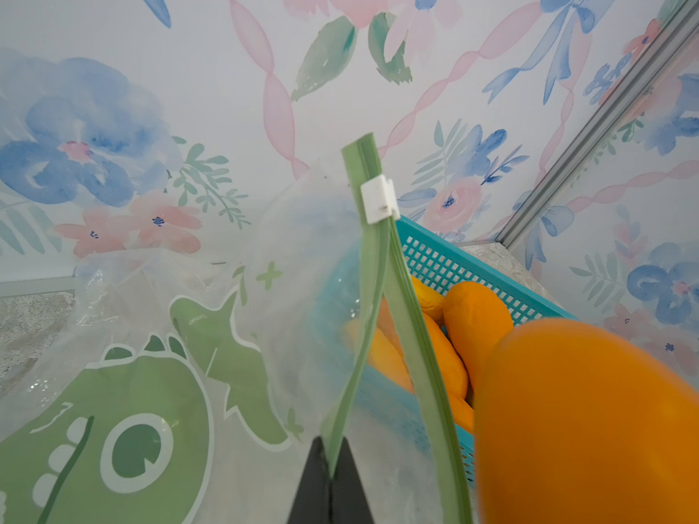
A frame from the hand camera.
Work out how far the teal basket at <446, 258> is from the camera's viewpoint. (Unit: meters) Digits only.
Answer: 0.462
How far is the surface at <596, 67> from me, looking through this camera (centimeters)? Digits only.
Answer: 54.2
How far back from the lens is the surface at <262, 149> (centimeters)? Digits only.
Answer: 36.7
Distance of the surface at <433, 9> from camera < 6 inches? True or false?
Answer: False.
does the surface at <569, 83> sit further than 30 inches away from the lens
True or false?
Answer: False.
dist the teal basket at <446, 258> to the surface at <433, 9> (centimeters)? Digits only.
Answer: 28.2
